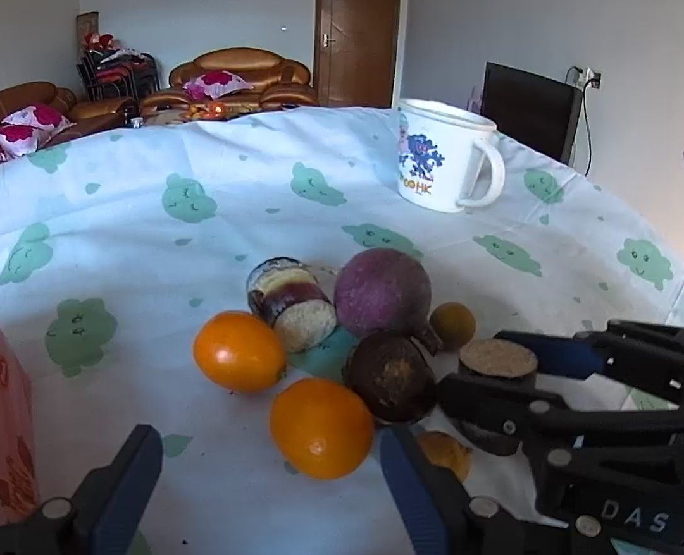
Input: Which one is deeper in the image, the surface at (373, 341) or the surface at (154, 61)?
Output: surface at (154, 61)
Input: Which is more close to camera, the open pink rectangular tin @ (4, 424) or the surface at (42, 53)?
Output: open pink rectangular tin @ (4, 424)
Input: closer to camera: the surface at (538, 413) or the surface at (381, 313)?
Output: surface at (538, 413)
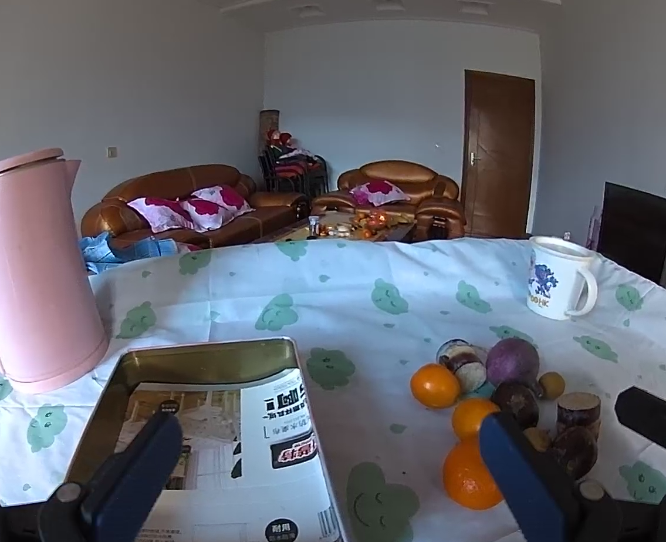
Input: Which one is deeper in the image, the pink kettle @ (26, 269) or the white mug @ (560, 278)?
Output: white mug
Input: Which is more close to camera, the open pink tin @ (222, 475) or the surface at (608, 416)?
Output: open pink tin @ (222, 475)
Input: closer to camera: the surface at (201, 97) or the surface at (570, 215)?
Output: surface at (570, 215)
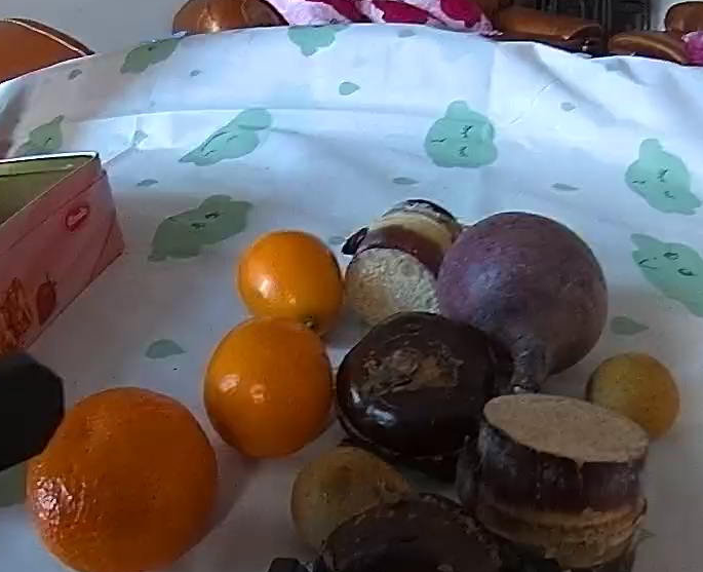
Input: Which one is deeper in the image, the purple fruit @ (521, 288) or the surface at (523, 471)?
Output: purple fruit @ (521, 288)
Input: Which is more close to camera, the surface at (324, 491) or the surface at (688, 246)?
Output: surface at (324, 491)
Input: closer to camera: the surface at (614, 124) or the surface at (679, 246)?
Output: surface at (679, 246)
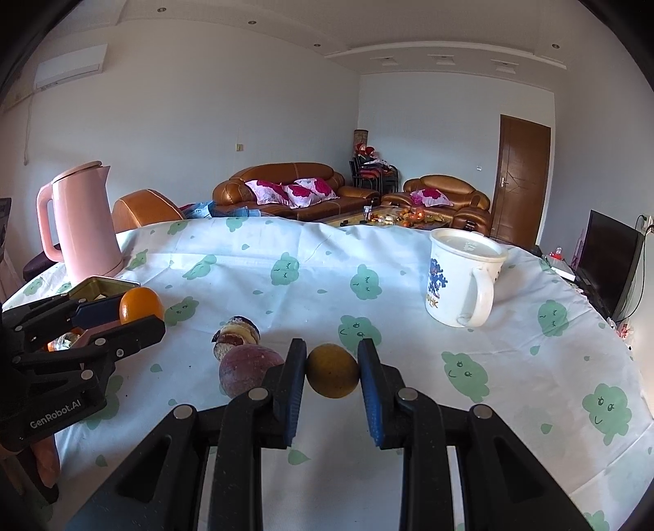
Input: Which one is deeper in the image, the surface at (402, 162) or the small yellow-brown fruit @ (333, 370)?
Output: surface at (402, 162)
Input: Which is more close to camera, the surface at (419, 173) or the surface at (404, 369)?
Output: surface at (404, 369)
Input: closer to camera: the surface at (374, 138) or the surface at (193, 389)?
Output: surface at (193, 389)
